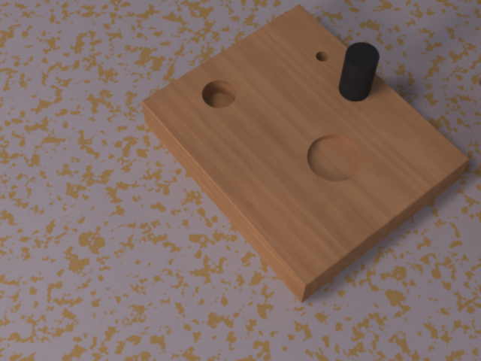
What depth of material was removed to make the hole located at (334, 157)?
0.004 m.
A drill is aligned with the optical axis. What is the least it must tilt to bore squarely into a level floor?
29 deg.
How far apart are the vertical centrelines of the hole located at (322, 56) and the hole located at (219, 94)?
0.058 m.
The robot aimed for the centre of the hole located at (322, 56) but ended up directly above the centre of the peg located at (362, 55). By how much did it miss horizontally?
0.025 m.
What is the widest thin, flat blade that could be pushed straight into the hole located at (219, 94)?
0.017 m.
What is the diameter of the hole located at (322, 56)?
0.007 m.
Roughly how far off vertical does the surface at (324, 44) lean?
90 deg.
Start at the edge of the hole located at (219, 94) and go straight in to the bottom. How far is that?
0.011 m.
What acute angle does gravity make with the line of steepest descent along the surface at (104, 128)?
90 deg.
